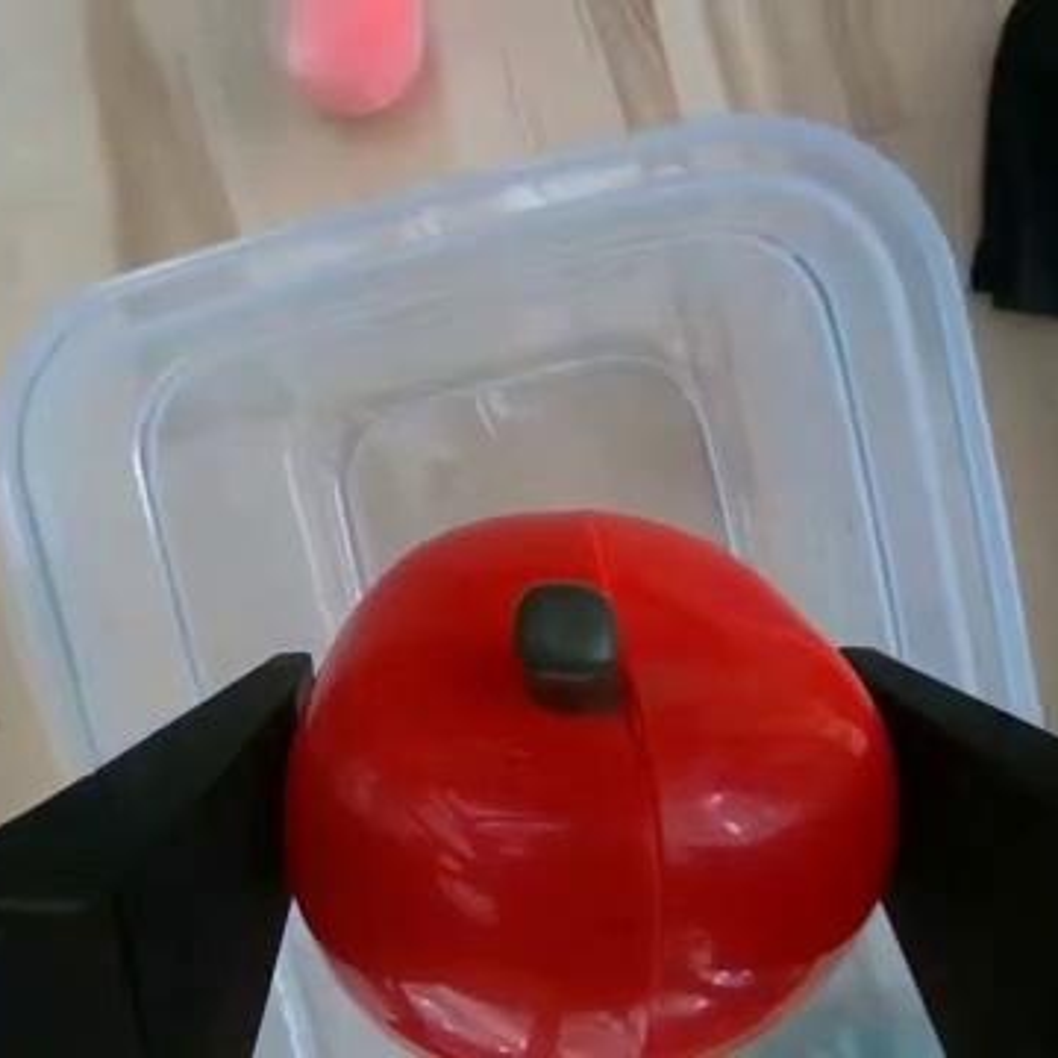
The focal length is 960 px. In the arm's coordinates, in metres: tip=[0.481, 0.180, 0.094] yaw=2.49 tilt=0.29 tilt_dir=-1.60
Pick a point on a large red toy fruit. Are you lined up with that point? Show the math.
Large red toy fruit: at (598, 780)
Spot straight below the gripper: (585, 694)
Error right in the image ~ 0.004 m
Error up in the image ~ 0.003 m
Image right, in the arm's axes = (cos(yaw), sin(yaw)) = (cos(2.49), sin(2.49)) = (-0.795, 0.606)
Image up, in the arm's axes = (-sin(yaw), cos(yaw)) = (-0.606, -0.795)
Move = error right * image right + error up * image up = 0.004 * (-0.795, 0.606) + 0.003 * (-0.606, -0.795) = (-0.005, 0.000) m
Target = tip + move = (0.481, 0.180) + (-0.005, 0.000) = (0.476, 0.180) m
Length of the move = sqrt((-0.005)**2 + 0.000**2) = 0.005 m
Lined up (within 0.02 m)? 0.005 < 0.02, so yes
